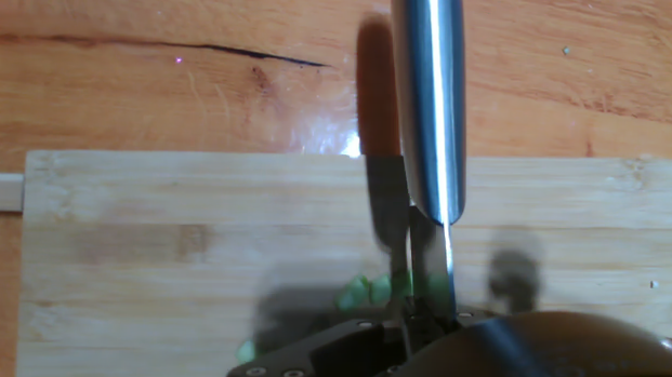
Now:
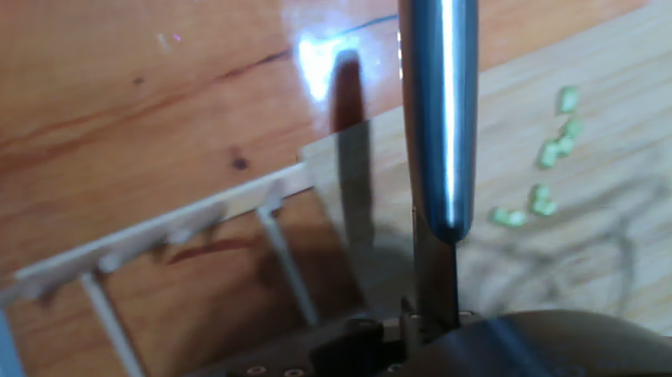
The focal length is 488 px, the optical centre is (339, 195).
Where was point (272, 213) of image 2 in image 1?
out of view
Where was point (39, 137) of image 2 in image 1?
out of view
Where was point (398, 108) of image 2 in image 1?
[173, 156]
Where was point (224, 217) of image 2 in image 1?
out of view
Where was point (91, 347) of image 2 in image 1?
out of view
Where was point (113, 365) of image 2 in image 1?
out of view
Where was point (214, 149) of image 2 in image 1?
out of view
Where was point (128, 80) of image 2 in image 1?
out of view
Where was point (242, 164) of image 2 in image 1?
out of view
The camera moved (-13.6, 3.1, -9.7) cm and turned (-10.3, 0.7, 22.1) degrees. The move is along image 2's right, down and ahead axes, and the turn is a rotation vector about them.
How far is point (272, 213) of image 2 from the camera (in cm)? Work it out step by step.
Match in image 1: out of view, so can't triangulate
Depth ≈ 35.3 cm
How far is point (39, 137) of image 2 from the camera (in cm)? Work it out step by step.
Match in image 1: out of view, so can't triangulate
Depth ≈ 34.1 cm
